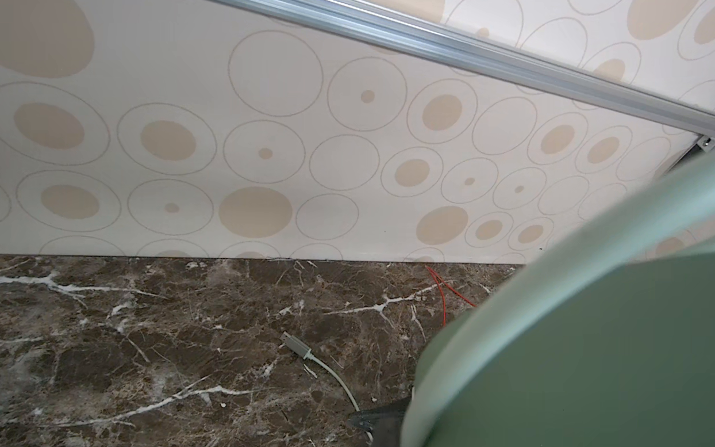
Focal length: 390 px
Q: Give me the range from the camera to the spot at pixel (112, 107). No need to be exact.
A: 19 inches.
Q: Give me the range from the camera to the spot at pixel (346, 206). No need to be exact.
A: 26 inches.
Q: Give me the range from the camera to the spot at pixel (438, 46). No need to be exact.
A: 17 inches.
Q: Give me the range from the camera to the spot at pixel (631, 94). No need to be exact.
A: 20 inches.
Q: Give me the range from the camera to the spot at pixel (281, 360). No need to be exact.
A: 23 inches.
